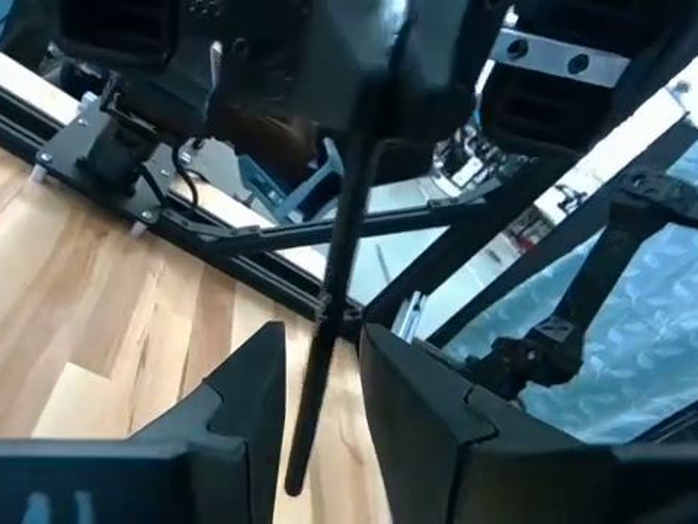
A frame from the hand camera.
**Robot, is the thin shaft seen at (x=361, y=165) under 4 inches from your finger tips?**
yes

